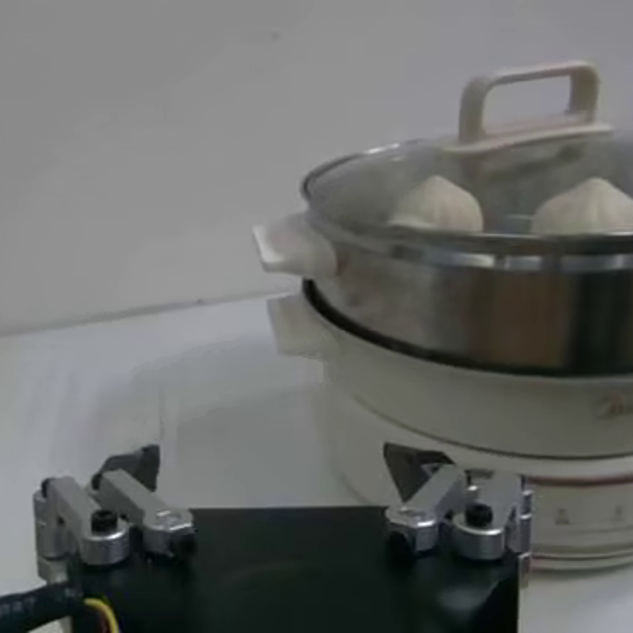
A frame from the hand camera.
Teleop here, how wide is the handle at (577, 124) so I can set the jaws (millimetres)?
43 millimetres
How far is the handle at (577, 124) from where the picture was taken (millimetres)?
357 millimetres
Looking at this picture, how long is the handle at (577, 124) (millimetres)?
91 millimetres
